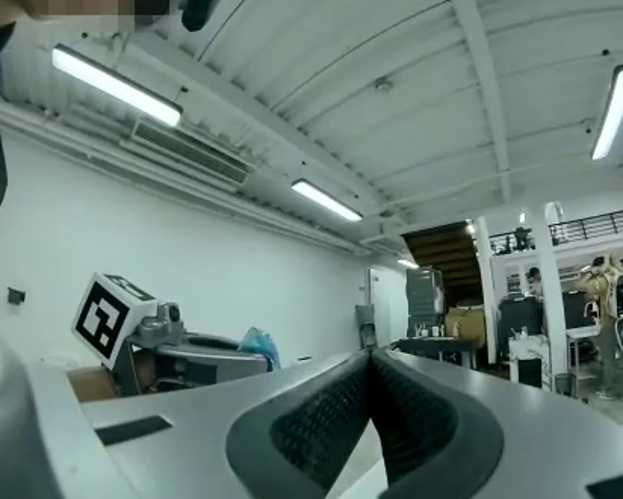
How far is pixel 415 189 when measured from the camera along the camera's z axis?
2.848 m

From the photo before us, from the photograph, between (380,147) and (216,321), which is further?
(216,321)

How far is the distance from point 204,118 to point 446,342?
11.898 ft

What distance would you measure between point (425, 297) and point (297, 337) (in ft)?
7.275

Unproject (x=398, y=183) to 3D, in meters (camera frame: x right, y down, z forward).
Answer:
(1.120, -0.882, 2.783)

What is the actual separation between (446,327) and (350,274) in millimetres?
2427

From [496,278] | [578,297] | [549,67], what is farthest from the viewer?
[496,278]

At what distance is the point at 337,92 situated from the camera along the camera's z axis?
65.07 inches

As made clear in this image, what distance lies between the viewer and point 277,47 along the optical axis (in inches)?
52.74

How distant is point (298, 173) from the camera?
9.064 ft

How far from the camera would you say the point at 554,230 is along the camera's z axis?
5212 millimetres

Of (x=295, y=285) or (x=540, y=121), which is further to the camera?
(x=295, y=285)

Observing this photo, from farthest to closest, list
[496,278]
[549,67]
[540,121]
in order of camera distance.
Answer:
[496,278]
[540,121]
[549,67]

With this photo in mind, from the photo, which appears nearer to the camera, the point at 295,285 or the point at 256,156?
the point at 256,156

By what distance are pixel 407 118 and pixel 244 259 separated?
274.9 cm

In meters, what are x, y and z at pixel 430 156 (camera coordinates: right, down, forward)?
(1.263, -1.044, 2.156)

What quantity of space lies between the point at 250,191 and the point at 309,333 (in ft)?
8.100

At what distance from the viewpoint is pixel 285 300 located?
3.696m

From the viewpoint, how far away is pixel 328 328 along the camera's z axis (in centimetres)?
418.9

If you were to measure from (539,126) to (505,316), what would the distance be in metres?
2.526

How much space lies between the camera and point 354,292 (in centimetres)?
489.0

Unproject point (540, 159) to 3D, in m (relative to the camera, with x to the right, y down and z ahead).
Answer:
(2.581, -1.076, 1.666)

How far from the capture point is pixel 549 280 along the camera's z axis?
6.061 feet
